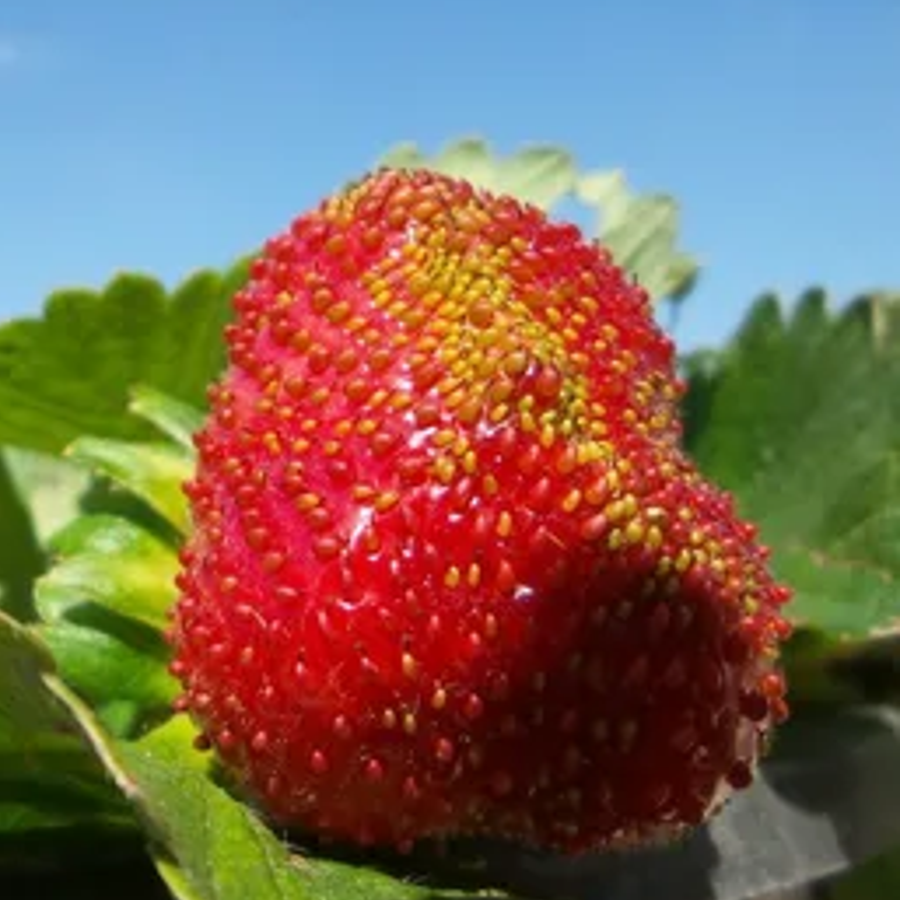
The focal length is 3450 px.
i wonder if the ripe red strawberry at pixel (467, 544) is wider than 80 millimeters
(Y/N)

N.

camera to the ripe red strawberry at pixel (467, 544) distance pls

The camera is 19.9 centimeters from the ripe red strawberry at pixel (467, 544).

